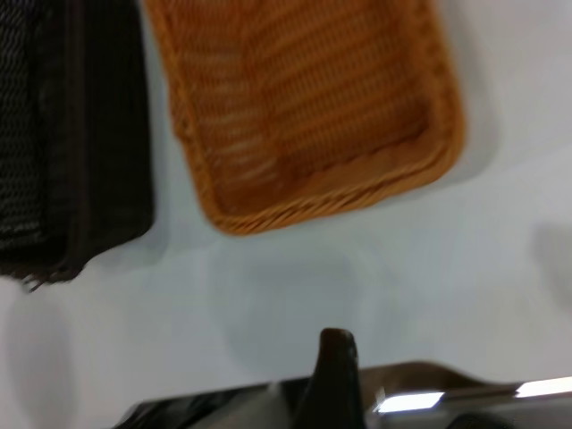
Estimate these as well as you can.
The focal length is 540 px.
farthest of point (x=330, y=129) and point (x=531, y=32): point (x=330, y=129)
nearer of point (x=31, y=105) and point (x=97, y=103): point (x=97, y=103)
estimated 3D distance, point (x=445, y=80) to point (x=531, y=32) (inches): 3.3
